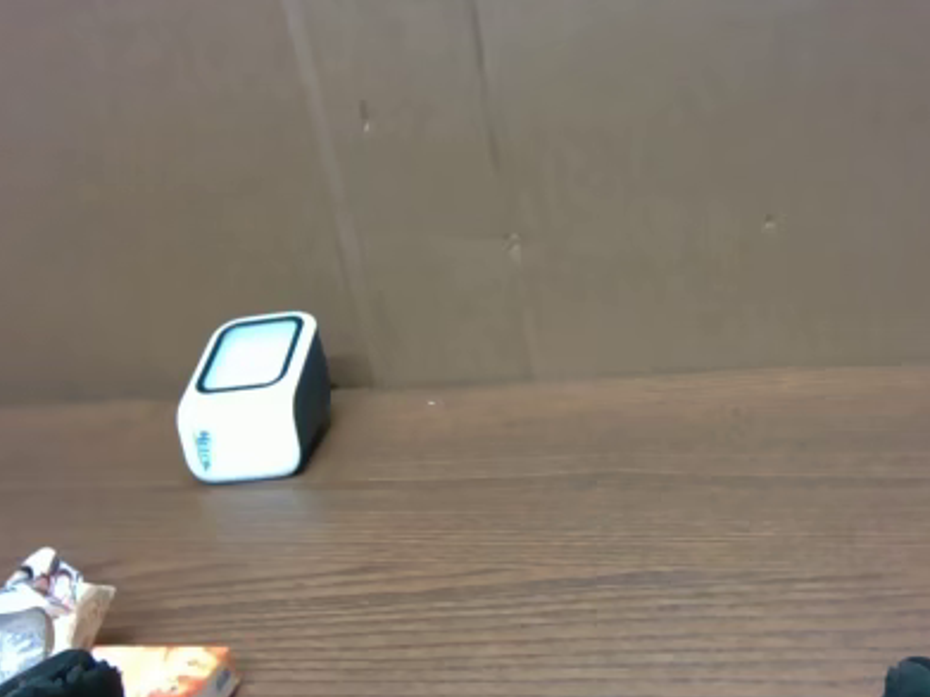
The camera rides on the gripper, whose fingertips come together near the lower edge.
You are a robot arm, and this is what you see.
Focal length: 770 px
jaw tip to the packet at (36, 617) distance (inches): 14.6
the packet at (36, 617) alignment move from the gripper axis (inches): left: 9.2 / down: 6.9
